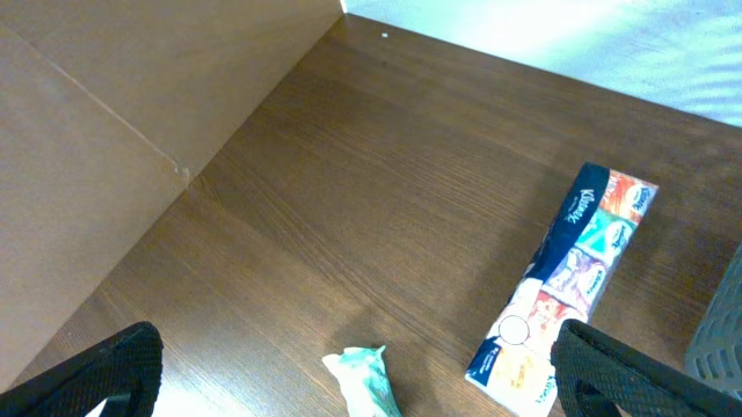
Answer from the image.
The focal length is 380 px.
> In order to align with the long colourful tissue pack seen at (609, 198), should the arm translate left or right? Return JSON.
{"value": "right"}
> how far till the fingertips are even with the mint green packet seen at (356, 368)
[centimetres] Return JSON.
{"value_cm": 19.7}
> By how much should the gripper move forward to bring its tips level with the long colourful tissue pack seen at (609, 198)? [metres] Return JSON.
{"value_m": 0.280}
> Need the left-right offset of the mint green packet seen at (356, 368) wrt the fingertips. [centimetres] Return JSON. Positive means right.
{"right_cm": -1.5}
